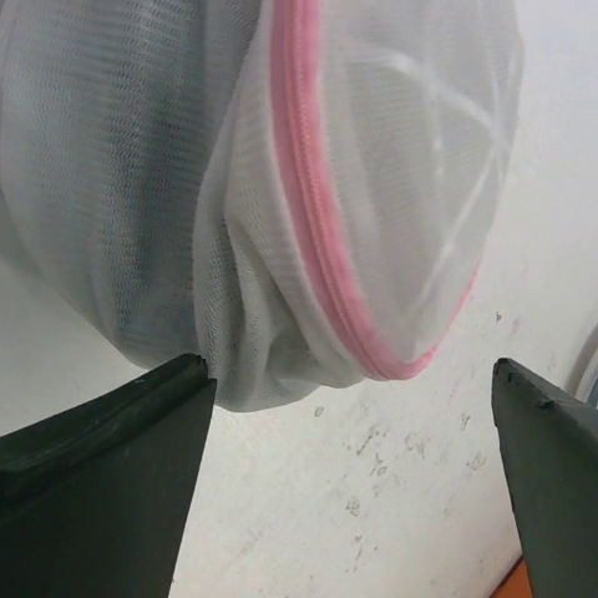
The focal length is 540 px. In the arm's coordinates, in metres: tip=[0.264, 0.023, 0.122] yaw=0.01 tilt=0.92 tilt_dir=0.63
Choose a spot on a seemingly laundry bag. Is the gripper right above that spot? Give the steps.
Seemingly laundry bag: at (251, 146)
Spot straight below the gripper: (348, 366)
Error right in the picture ≈ -0.028 m
Error up in the picture ≈ 0.061 m
Picture right, in the arm's axes = (cos(yaw), sin(yaw)) = (cos(0.01), sin(0.01)) = (1.000, 0.010)
Picture up, in the arm's axes = (-sin(yaw), cos(yaw)) = (-0.010, 1.000)
Move = error right · picture right + error up · picture up = -0.028 · (1.000, 0.010) + 0.061 · (-0.010, 1.000) = (-0.029, 0.061) m
New position = tip + move = (0.264, 0.023) + (-0.029, 0.061) = (0.235, 0.084) m
Distance to move = √((-0.029)² + 0.061²) = 0.068 m
Lined up (within 0.02 m)? 0.068 ≥ 0.02, so no
